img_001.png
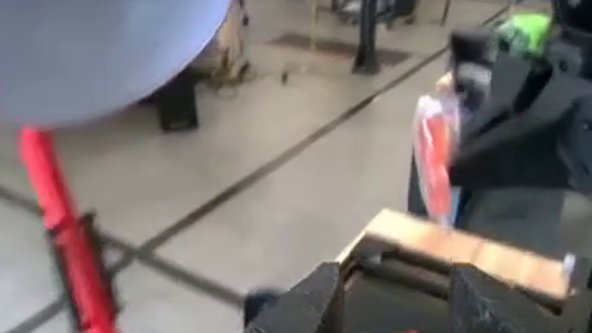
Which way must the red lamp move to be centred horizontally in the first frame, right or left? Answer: right
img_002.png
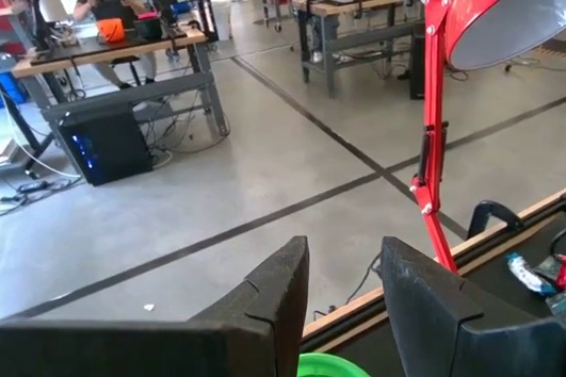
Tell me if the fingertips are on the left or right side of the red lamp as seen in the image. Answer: left
